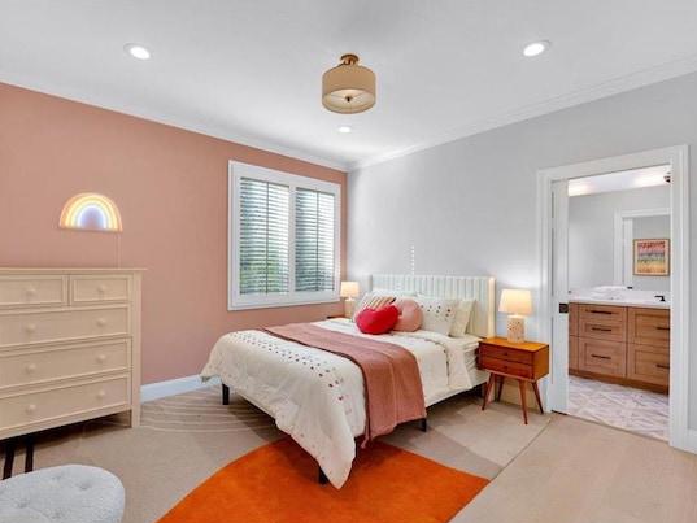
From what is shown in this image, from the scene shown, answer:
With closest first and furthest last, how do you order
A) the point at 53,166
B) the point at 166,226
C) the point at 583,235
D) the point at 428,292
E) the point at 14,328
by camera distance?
the point at 14,328
the point at 53,166
the point at 166,226
the point at 428,292
the point at 583,235

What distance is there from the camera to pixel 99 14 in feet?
7.07

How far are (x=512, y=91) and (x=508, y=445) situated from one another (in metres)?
2.80

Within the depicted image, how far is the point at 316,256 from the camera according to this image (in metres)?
5.02

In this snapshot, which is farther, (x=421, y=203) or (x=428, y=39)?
(x=421, y=203)

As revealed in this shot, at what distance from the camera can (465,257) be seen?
13.3 feet

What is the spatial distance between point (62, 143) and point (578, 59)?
4.01 metres

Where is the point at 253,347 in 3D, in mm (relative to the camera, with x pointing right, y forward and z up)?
(-763, 2933, -686)

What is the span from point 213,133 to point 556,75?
3171 mm

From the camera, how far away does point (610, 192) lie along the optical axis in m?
5.07

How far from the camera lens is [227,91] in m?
3.12

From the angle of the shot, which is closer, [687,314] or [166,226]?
[687,314]

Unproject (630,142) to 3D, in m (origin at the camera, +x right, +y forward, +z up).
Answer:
(2.20, 3.05, 0.93)

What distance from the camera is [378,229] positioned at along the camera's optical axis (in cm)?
496

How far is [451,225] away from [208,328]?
2864 mm

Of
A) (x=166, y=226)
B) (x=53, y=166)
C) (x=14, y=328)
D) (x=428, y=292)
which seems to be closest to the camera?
(x=14, y=328)

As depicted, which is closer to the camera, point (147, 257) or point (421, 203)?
point (147, 257)

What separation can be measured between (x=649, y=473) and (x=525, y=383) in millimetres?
1022

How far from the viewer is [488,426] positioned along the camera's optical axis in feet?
10.2

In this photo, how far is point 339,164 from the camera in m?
5.27

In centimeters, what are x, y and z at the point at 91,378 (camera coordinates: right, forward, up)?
(-192, 267, -87)

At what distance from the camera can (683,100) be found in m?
2.83

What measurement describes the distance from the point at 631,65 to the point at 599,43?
1.66 feet
